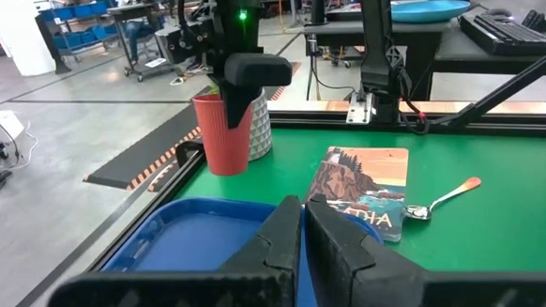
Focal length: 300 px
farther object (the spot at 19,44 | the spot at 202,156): The spot at 19,44.
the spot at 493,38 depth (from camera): 90.0 centimeters.
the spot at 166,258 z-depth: 47.8 centimeters.
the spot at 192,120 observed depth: 333.7 centimeters.
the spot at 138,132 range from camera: 325.1 centimeters.
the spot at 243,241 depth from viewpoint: 49.0 centimeters.
